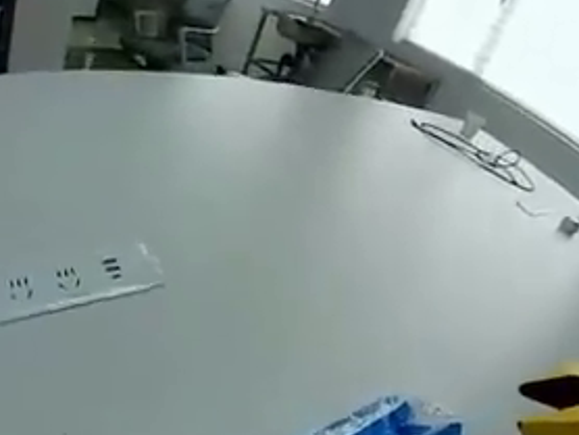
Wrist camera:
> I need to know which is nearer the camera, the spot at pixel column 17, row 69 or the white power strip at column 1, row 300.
The closer one is the white power strip at column 1, row 300.
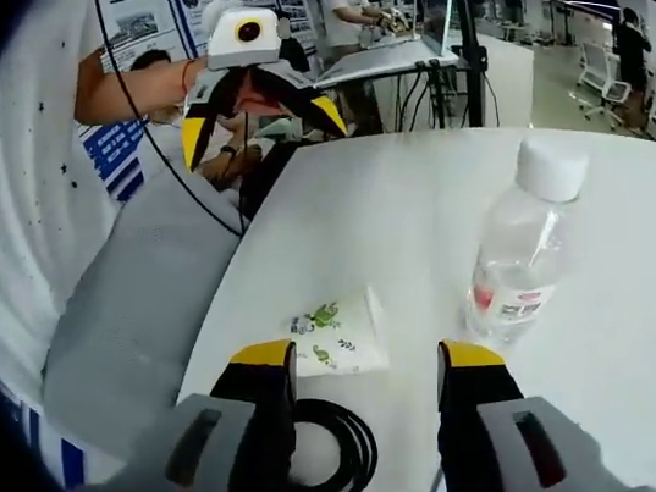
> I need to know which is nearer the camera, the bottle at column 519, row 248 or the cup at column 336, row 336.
The closer one is the bottle.
